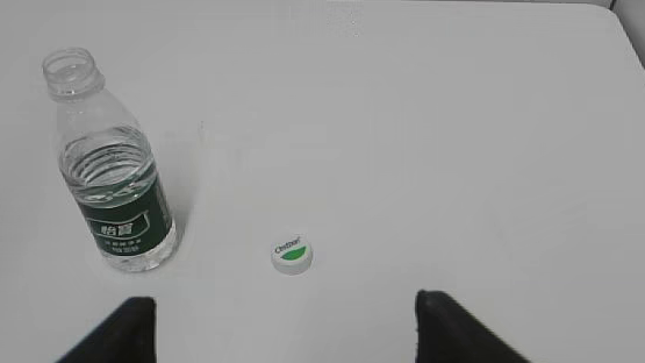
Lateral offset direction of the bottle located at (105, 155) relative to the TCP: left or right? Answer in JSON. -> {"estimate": "left"}
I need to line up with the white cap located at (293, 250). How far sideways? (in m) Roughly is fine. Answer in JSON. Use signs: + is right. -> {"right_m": 0.01}
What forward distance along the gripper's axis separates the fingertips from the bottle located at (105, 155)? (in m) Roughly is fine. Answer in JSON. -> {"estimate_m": 0.25}
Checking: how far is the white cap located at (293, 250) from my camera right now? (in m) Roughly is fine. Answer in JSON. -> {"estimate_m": 0.42}
